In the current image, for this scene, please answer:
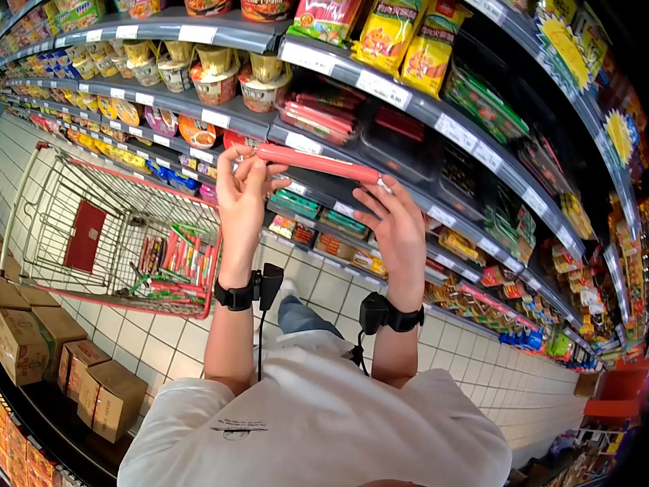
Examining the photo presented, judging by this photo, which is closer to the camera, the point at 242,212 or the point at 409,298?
the point at 242,212

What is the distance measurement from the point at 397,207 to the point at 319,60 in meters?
0.303

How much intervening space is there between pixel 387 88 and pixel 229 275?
40.0cm

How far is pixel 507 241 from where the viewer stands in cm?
68.1

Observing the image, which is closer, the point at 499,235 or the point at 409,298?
the point at 409,298

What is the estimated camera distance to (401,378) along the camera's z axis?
35.7cm

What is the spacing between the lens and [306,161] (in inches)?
12.84

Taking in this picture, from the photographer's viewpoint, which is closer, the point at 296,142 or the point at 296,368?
the point at 296,368

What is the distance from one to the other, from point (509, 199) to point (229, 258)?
39.94 inches

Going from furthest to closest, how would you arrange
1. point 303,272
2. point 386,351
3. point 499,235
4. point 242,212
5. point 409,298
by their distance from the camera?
1. point 303,272
2. point 499,235
3. point 386,351
4. point 409,298
5. point 242,212

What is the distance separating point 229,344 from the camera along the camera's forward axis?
0.316m

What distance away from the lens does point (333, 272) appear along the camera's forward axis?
5.058ft

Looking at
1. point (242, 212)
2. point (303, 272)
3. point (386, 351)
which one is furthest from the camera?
point (303, 272)

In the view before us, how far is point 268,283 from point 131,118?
1.019 metres

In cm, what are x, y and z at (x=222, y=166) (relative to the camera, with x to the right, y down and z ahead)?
(-12.9, -9.8, 29.0)

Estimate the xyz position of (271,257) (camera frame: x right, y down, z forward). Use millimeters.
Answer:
(-316, 82, 1490)

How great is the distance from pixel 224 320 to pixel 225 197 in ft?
0.541

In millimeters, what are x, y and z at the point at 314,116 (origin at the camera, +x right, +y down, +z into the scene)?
(-20, -323, 580)

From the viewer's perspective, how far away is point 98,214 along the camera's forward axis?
2.386 ft

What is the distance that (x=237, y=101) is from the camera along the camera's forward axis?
2.034 feet

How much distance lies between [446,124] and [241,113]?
515 mm

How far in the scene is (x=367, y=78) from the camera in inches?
14.60

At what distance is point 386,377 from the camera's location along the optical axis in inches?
14.24
